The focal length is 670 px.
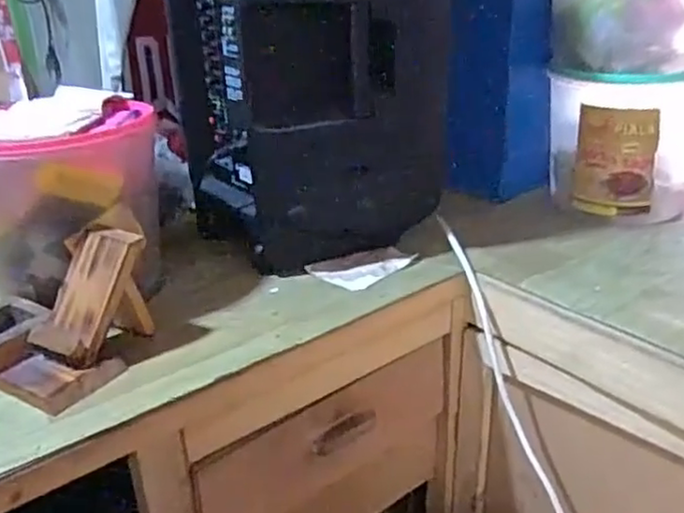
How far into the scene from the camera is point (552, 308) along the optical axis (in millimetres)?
850

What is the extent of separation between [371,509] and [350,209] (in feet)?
1.571

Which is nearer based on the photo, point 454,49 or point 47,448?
point 47,448

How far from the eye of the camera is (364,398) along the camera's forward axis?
36.23 inches

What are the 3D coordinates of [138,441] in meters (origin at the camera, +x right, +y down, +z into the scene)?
(-0.208, 0.189, 0.686)

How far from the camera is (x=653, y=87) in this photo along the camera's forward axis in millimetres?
1050

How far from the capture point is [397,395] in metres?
0.989

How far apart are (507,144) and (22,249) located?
2.525ft

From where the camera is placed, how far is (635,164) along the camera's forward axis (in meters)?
1.018

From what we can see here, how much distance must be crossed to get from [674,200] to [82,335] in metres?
0.923

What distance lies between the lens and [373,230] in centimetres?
101.4

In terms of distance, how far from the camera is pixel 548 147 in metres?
1.151

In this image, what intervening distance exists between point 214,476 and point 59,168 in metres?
0.403

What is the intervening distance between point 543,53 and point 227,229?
0.583 m

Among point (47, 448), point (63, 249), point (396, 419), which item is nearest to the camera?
point (47, 448)

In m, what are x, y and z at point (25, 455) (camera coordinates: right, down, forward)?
(-0.294, 0.185, 0.622)

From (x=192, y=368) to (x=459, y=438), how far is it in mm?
468

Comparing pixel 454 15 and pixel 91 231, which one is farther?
pixel 454 15

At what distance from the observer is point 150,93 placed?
129.5cm

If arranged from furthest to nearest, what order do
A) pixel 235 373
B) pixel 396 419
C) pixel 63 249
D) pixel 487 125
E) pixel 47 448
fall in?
pixel 487 125 → pixel 396 419 → pixel 63 249 → pixel 235 373 → pixel 47 448

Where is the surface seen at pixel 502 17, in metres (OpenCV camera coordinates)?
(0.252, -0.375, 1.054)

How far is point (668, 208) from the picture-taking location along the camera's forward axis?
43.53 inches

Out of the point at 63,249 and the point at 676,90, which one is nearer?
the point at 63,249
